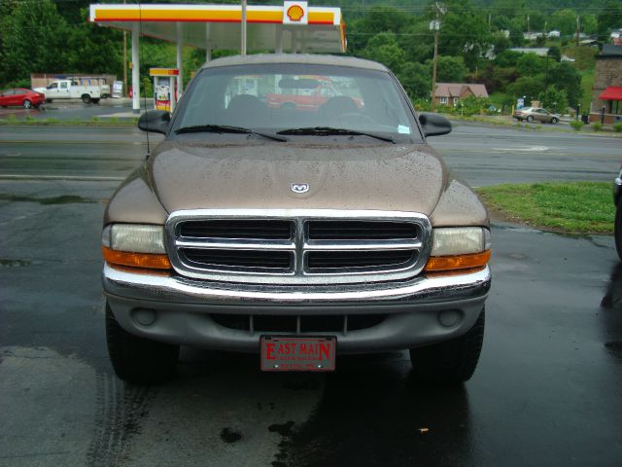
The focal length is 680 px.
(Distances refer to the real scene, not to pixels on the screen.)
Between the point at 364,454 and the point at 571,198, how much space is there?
8.21m

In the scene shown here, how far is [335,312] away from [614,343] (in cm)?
253

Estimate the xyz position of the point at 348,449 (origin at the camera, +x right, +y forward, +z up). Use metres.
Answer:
(0.18, 3.21, -1.02)

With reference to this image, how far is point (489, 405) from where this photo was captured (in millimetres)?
3686

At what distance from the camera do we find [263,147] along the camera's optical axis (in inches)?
158

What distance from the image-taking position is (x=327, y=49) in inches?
1929

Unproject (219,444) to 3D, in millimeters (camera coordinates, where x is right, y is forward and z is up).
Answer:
(-437, 3225, -1002)

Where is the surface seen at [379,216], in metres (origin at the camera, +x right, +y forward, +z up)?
(0.32, 3.20, 0.08)

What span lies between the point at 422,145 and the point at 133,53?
3285 cm

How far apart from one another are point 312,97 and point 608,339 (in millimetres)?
2695

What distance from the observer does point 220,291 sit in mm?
3150

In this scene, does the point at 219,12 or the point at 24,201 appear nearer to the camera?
the point at 24,201

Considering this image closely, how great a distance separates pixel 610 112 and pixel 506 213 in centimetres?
6329

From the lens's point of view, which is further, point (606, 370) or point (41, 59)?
point (41, 59)

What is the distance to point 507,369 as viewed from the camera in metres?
4.18

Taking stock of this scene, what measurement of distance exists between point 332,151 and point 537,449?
1938 mm

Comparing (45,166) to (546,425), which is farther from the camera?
(45,166)

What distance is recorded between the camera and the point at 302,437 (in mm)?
3301

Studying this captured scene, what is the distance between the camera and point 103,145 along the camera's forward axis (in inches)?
741

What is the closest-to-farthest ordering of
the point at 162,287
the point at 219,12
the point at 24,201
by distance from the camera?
the point at 162,287 < the point at 24,201 < the point at 219,12

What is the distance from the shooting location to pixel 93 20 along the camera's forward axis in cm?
3231

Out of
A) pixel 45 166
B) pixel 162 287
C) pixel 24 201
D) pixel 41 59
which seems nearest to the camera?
pixel 162 287

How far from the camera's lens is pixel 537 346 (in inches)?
179
